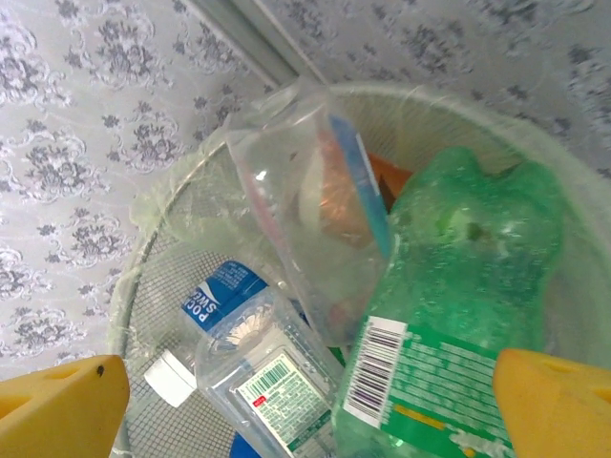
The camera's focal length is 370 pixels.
How far up or down in the gripper frame must the TCP shift to be aligned with the barcode at (279,371)? A rough figure will do. Tell me briefly.
=> About 0.07 meters down.
how much further does the gripper need to advance to be level with the barcode at (279,371)
A rough figure will do. Tell me briefly.
=> Still 0.06 meters.
Does the barcode at (279,371) appear on the left or right relative to the tool tip? Tell me briefly.
=> Pretty sure it's left.
